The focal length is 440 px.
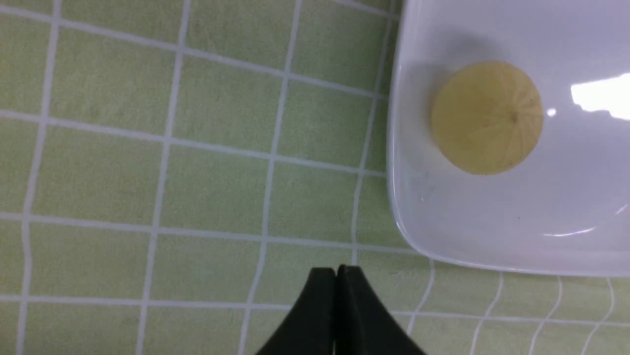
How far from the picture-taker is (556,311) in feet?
0.936

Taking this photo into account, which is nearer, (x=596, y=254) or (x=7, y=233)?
(x=7, y=233)

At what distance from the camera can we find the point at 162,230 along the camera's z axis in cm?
19.4

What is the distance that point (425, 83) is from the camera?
0.743 feet

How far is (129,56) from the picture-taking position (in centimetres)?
18.1

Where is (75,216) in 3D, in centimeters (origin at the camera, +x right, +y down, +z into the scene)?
(-9.8, 1.3, 18.2)

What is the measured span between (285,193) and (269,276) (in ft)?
0.134

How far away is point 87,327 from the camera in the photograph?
0.619ft

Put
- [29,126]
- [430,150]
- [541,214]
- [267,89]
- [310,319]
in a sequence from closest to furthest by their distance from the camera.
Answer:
[310,319]
[29,126]
[267,89]
[430,150]
[541,214]

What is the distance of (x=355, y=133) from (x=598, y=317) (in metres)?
0.221

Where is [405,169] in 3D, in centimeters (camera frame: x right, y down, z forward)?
(4.5, -0.7, 22.5)

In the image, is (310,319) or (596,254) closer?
(310,319)

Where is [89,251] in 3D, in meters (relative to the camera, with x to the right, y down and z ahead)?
(-0.095, 0.028, 0.185)

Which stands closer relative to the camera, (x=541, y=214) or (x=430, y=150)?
(x=430, y=150)

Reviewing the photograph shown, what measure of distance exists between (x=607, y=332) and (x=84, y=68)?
1.152 feet

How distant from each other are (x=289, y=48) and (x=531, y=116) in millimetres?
118

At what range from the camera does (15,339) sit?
18.0cm

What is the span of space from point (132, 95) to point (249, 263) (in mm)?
90

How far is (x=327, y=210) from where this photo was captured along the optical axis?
22.0 cm

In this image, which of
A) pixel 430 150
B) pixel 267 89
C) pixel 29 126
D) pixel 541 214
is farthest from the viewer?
pixel 541 214

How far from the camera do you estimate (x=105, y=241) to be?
187mm

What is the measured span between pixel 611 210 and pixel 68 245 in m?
0.311

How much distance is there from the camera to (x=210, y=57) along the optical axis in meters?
0.192
